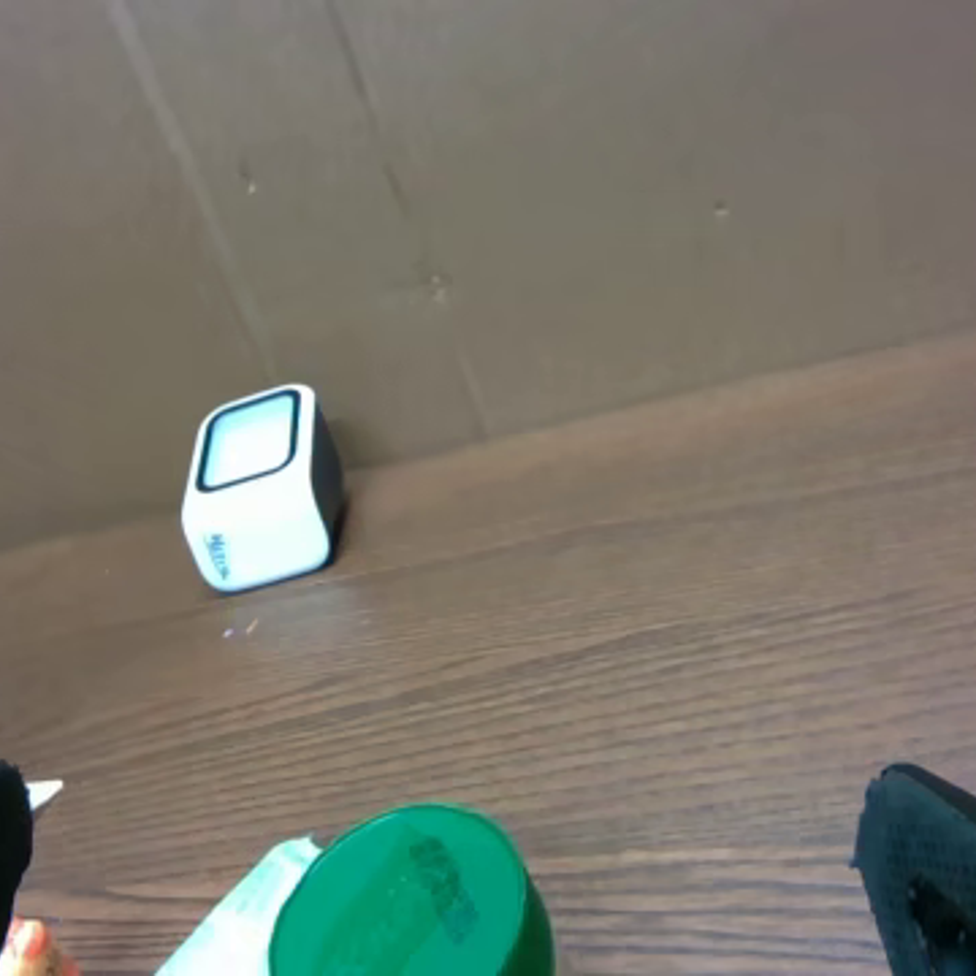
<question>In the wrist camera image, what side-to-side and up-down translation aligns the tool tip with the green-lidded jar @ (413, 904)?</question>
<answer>Left by 0.8 cm / down by 10.6 cm.</answer>
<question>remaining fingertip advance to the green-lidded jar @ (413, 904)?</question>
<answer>7.6 cm.</answer>
